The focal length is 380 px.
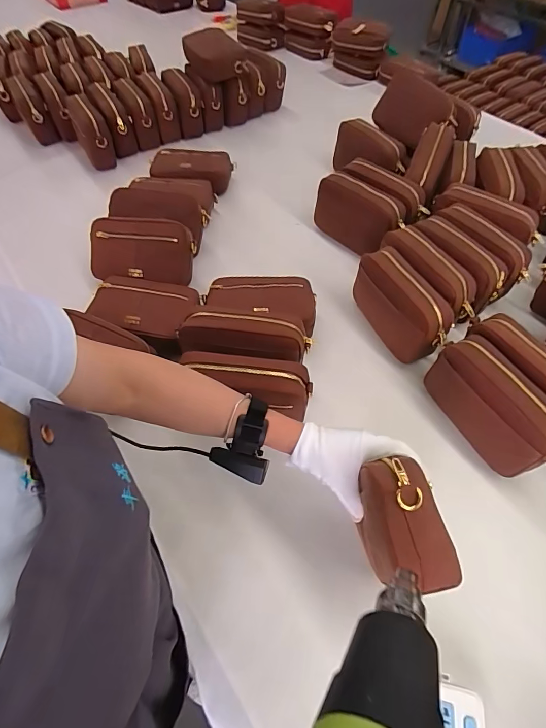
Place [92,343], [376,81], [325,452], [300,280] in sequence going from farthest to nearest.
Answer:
[376,81] → [300,280] → [325,452] → [92,343]

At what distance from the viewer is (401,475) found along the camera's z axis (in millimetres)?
368

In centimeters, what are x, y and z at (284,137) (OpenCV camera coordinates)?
(3.5, -69.9, 118.1)

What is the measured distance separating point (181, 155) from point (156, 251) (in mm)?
372

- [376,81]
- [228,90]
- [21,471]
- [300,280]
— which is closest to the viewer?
[21,471]

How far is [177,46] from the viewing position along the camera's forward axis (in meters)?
1.584

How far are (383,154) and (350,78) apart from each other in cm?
64.9

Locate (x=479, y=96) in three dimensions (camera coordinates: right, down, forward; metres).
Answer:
(0.779, -1.008, 1.437)

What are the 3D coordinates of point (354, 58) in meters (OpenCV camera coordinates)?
(0.274, -1.022, 1.278)

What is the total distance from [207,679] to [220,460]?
0.252 meters

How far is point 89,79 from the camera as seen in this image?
3.270 ft

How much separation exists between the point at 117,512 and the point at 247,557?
0.304 metres

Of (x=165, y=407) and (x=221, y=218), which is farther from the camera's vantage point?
(x=221, y=218)

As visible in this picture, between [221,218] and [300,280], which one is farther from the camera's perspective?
[221,218]

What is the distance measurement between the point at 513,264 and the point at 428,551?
0.526 m

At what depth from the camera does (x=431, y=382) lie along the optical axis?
0.609 metres

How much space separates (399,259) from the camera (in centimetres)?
64.7

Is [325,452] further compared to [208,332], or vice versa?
[208,332]

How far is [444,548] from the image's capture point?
34.6 cm

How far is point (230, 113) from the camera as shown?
1070mm

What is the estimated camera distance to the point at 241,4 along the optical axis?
4.501 ft

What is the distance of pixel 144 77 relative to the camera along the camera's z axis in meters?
1.004

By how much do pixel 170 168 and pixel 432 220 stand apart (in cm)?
59.9
